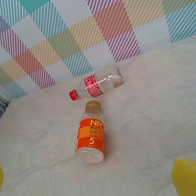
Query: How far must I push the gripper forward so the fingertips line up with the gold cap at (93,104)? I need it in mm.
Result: Around 314 mm
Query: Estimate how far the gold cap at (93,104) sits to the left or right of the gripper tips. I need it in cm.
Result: 2.1 cm right
